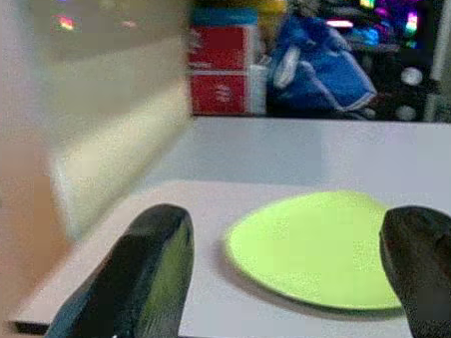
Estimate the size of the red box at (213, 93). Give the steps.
Actual size ≈ 13.7 cm
Edge pixels: (192, 93), (246, 93)
Size in pixels = 246 - 192 = 54 px
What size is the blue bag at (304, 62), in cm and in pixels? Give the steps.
Actual size ≈ 22.7 cm
Edge pixels: (270, 61), (358, 65)
Size in pixels = √((358 - 270)² + (65 - 61)²) = 88 px
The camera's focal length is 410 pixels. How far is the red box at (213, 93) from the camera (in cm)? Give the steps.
Depth = focal length · actual size / size in pixels = 410 · 13.7 / 54 = 104.0 cm
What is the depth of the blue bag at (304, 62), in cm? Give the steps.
Depth = focal length · actual size / size in pixels = 410 · 22.7 / 88 = 105.8 cm
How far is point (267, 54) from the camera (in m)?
1.059
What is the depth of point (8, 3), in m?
0.408
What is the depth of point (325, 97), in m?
1.025
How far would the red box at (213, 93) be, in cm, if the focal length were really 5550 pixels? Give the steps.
Depth = focal length · actual size / size in pixels = 5550 · 13.7 / 54 = 1408.1 cm
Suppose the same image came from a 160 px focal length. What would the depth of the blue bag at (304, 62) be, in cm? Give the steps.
Depth = focal length · actual size / size in pixels = 160 · 22.7 / 88 = 41.3 cm
